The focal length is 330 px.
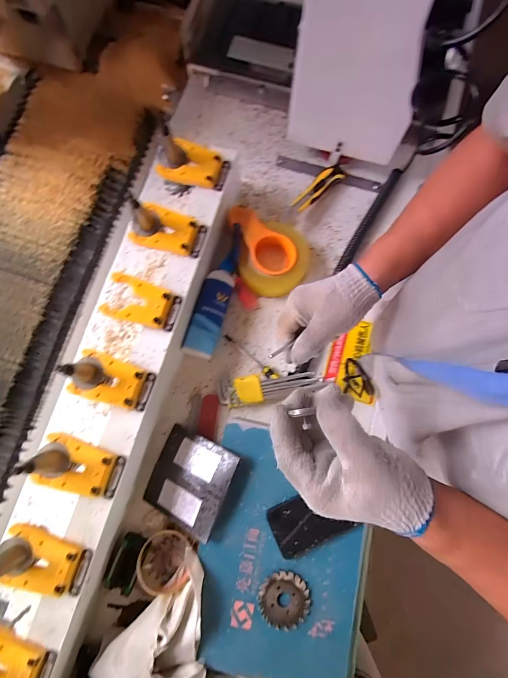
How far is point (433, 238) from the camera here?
0.367m

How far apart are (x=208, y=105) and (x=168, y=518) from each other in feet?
2.654

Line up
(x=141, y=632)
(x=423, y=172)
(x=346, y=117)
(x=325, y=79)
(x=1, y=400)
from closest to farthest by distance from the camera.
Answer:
(x=141, y=632) → (x=325, y=79) → (x=346, y=117) → (x=423, y=172) → (x=1, y=400)

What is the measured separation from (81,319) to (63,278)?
0.110 metres

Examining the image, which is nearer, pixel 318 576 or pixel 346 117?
pixel 318 576

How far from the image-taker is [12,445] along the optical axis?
2.418ft

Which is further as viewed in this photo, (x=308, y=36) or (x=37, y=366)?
(x=37, y=366)

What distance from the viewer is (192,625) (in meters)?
0.469

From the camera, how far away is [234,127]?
2.271 feet

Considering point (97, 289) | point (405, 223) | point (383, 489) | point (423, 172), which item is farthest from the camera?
point (97, 289)

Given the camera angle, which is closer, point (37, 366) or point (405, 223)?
point (405, 223)

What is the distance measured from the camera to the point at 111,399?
46.5cm

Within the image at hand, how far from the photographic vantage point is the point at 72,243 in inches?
31.30

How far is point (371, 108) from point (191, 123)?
38.0cm

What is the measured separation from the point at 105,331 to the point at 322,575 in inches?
21.56

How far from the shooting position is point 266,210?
2.128 ft

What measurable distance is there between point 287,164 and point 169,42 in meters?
0.551

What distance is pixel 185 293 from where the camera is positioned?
51.3 centimetres

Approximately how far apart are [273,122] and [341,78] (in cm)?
21.0

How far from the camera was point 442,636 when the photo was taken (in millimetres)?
1163

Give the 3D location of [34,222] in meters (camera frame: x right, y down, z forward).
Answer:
(-0.533, -0.284, 0.792)

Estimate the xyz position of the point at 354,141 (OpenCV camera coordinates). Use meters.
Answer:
(0.187, -0.369, 0.609)

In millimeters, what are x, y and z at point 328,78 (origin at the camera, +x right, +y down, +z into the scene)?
(119, -413, 518)
